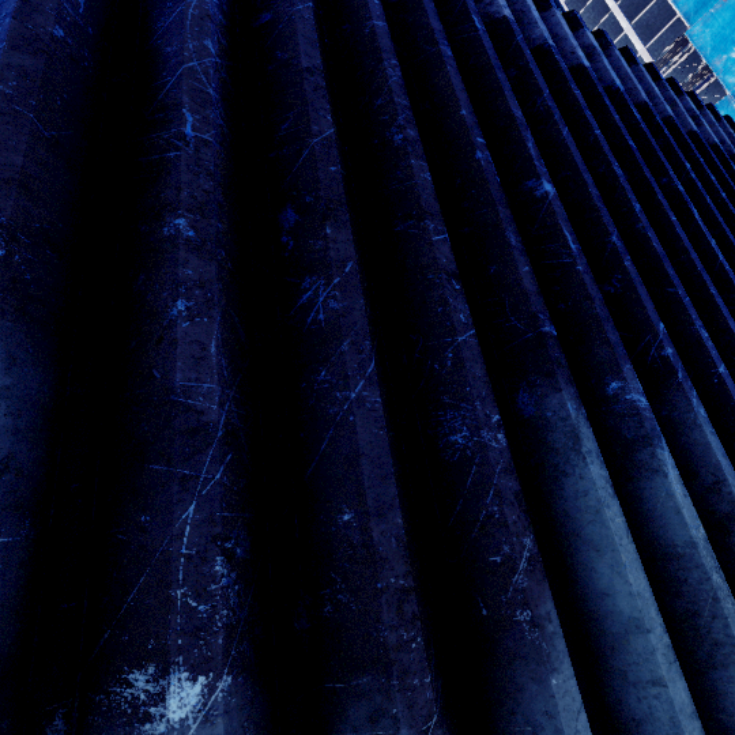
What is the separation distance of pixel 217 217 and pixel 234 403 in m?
0.61

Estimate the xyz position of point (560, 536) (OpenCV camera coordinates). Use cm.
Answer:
(71, 63, 168)

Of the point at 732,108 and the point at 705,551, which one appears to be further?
the point at 732,108

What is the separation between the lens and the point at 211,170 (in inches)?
55.0

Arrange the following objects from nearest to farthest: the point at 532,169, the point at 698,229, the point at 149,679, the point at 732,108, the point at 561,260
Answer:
the point at 149,679
the point at 561,260
the point at 532,169
the point at 698,229
the point at 732,108

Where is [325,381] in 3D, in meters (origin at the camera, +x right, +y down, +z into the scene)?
(-0.13, 0.04, 1.35)

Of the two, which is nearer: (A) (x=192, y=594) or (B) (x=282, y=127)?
(A) (x=192, y=594)

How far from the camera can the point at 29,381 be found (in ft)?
3.19

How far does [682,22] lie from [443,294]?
65.0 metres

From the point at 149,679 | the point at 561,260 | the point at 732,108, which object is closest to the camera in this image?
the point at 149,679

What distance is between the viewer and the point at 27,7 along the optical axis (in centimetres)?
129

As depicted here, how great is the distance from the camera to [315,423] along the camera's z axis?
1.31 m

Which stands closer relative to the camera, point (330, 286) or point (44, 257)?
point (44, 257)

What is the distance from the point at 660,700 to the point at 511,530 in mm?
727

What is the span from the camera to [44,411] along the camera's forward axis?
992mm

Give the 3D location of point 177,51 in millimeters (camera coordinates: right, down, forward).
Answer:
(-719, -1195, 1569)

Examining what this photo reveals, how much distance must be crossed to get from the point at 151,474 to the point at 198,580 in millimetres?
260

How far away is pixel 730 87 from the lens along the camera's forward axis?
36176 mm

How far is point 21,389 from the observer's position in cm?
95

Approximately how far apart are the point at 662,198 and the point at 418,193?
2673 mm

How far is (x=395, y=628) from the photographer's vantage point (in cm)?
111

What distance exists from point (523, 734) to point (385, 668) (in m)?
0.50

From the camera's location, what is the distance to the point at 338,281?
4.85ft
